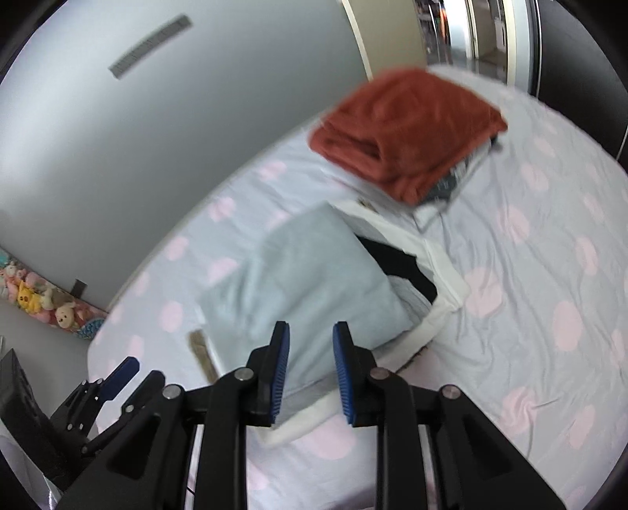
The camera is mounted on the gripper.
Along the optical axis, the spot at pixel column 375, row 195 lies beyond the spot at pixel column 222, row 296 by 4.4 inches.
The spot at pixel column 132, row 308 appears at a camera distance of 20.1 inches.
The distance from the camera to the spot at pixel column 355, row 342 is 9.3 inches.
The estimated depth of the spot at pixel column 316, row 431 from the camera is 10.5 inches.
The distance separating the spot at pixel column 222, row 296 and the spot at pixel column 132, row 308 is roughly 17.2 inches.
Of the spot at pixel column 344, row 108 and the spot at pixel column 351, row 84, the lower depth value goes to the spot at pixel column 344, row 108.
